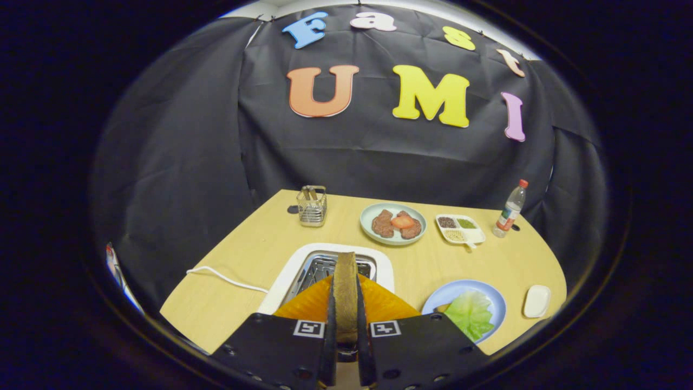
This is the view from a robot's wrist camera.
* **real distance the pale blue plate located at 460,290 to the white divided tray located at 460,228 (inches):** 10.9
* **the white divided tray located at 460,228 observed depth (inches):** 18.9
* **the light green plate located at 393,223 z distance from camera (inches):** 19.9
